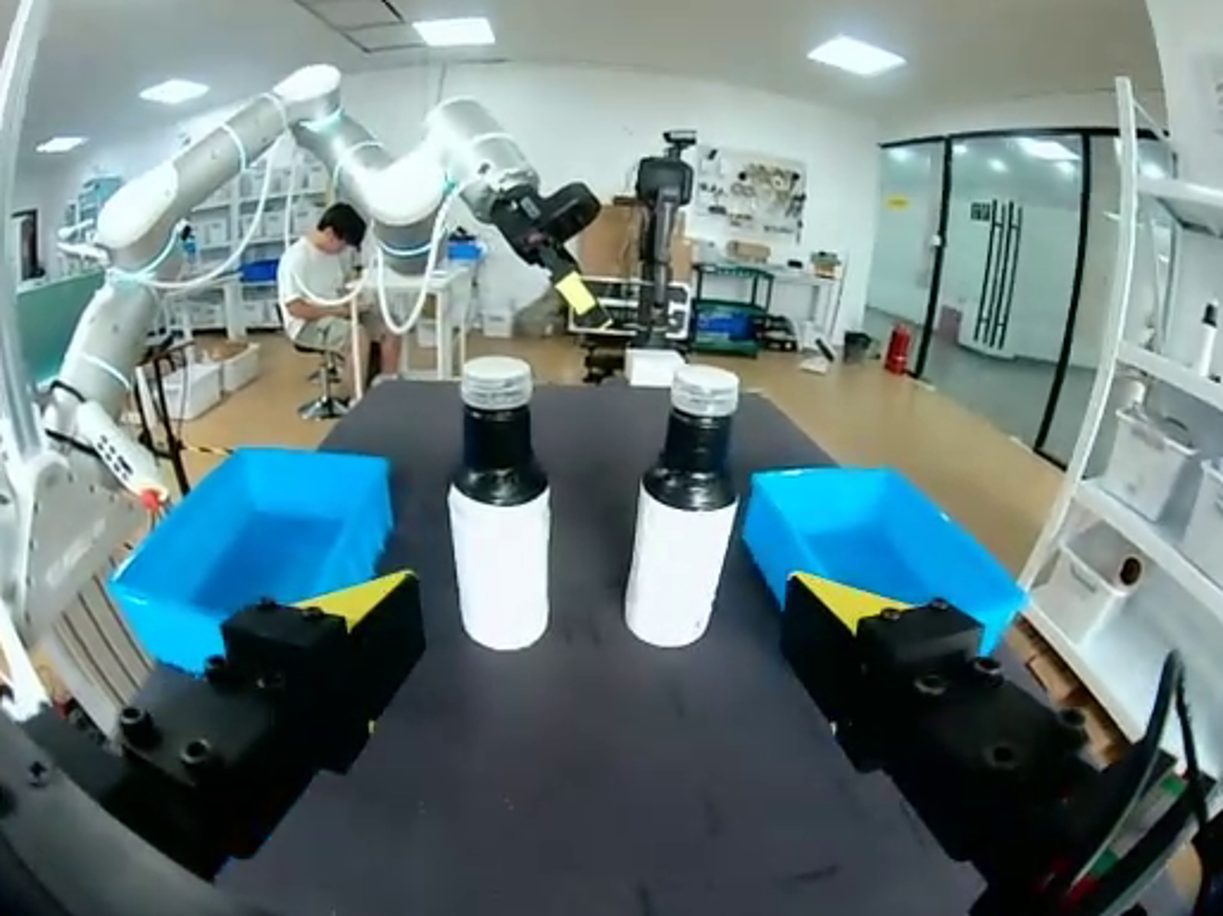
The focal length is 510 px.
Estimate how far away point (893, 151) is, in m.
4.041
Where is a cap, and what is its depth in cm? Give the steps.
Position in the image: (496, 384)
Endpoints: (462, 384), (531, 384)
Apparent size = 531 - 462 = 69 px
Physical size ≈ 3.8 cm
Depth = focal length · physical size / apparent size = 510 · 3.8 / 69 = 28.1 cm
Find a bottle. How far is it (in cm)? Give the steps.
Position in the image: (686, 515)
Endpoints: (642, 500), (733, 513)
Apparent size = √((733 - 642)² + (513 - 500)²) = 92 px
Physical size ≈ 5.7 cm
Depth = focal length · physical size / apparent size = 510 · 5.7 / 92 = 31.6 cm
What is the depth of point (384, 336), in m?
2.597
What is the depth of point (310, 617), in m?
0.069
